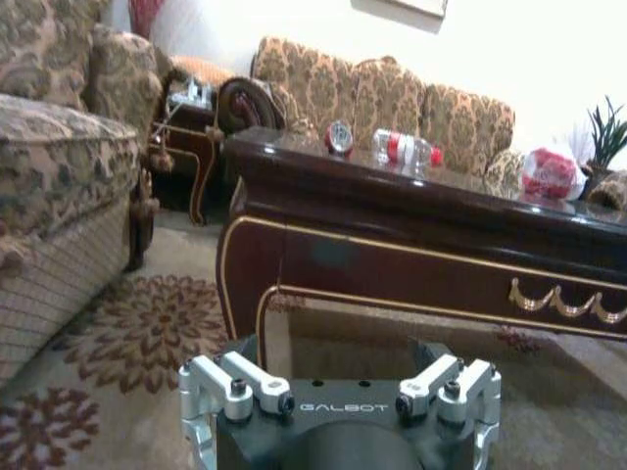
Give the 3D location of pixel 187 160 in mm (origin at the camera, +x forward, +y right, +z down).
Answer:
(1807, -744, -331)

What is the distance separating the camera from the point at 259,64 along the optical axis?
2.233 metres

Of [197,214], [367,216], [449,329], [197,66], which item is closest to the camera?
[367,216]

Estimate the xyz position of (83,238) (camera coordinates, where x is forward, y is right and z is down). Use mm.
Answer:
(880, -654, 2)

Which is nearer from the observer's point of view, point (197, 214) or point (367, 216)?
point (367, 216)

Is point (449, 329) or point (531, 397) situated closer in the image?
point (531, 397)

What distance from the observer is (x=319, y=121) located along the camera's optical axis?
90.33 inches

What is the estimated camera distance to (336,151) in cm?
70.2

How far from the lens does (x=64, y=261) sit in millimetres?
808

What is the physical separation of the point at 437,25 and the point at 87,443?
2943 mm

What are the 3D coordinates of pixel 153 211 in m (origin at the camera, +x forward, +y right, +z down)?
(1.213, -0.631, -0.076)

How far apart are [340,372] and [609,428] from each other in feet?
3.003

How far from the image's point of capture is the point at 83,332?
934 millimetres

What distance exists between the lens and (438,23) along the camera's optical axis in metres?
2.616

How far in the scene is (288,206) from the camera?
0.601 meters

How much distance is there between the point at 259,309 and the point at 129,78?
89.5 cm

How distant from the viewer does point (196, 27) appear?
2.418m

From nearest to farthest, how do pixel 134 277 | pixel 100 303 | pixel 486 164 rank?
pixel 100 303
pixel 134 277
pixel 486 164

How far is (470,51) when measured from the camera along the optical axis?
2688mm

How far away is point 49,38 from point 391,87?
2.001m

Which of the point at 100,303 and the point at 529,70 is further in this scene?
the point at 529,70

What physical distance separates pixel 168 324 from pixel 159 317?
0.165 ft

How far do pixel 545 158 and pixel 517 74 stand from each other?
2.139 meters
